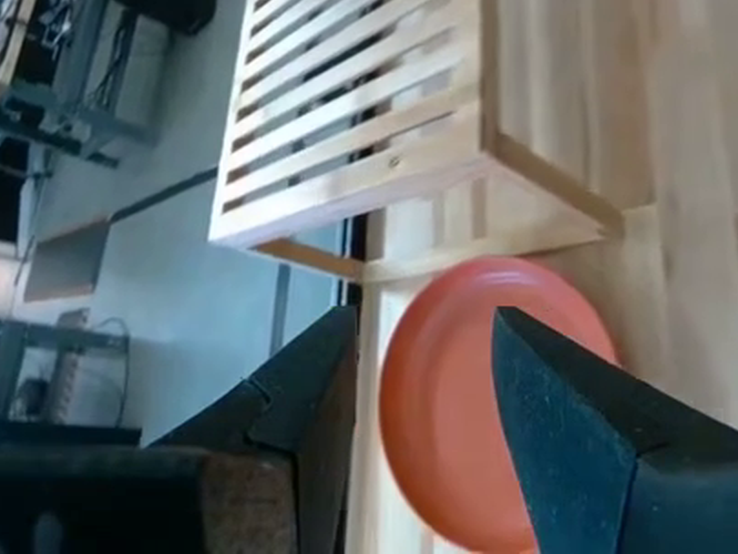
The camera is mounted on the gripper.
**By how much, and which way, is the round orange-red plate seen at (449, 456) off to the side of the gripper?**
right by 0.042 meters

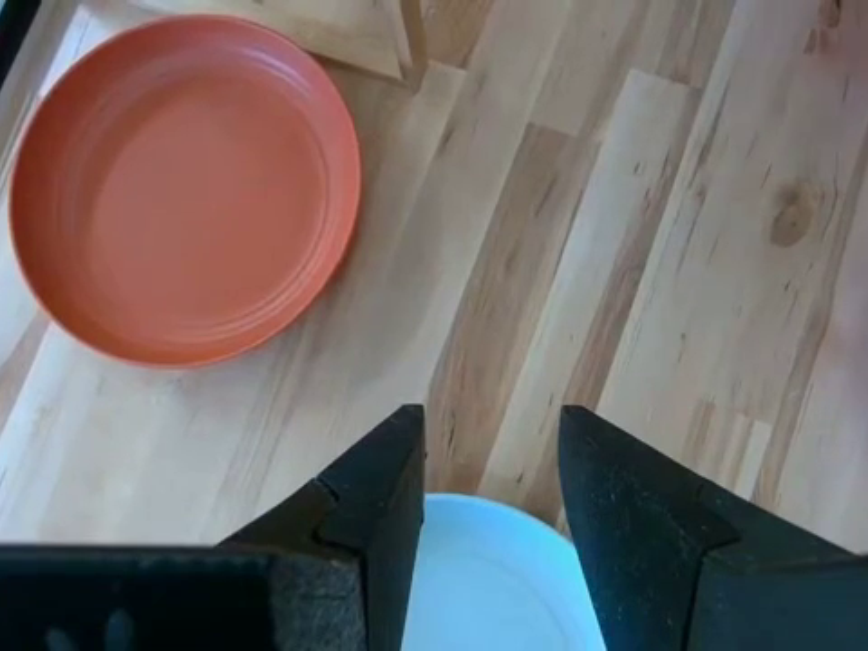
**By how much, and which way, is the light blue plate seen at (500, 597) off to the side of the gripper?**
right by 0.018 meters

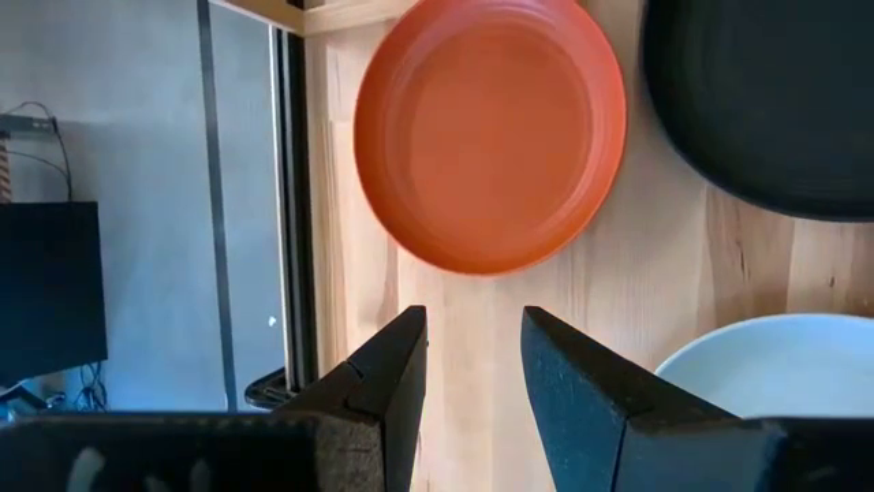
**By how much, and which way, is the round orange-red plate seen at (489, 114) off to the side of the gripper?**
right by 0.024 meters

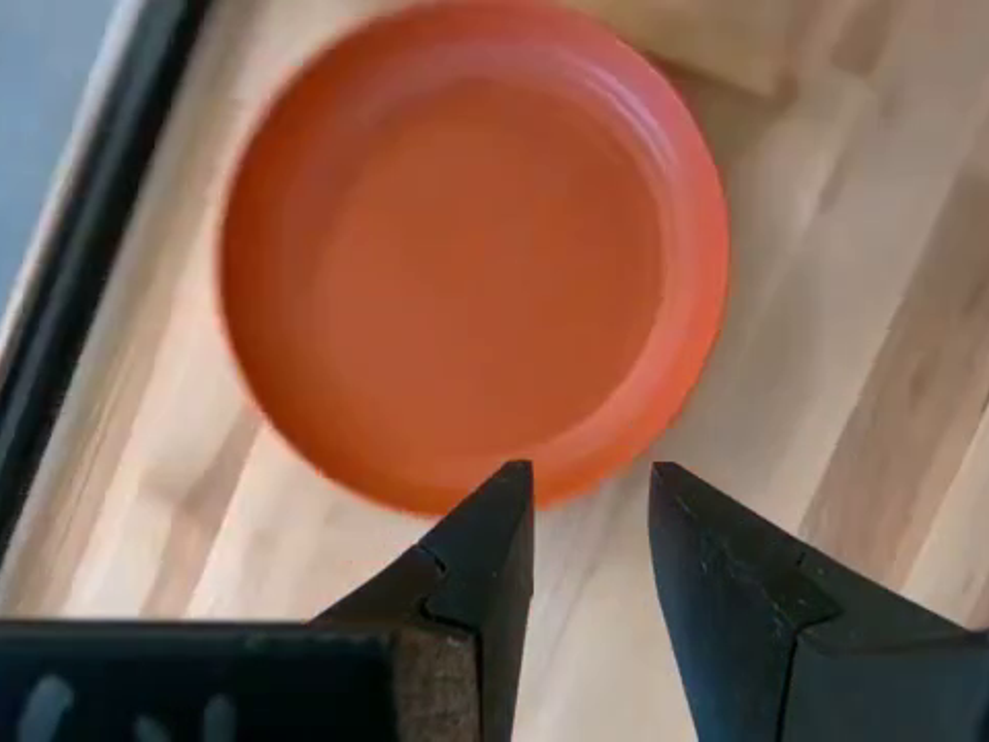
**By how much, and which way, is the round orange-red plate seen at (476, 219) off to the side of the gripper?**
left by 0.036 meters

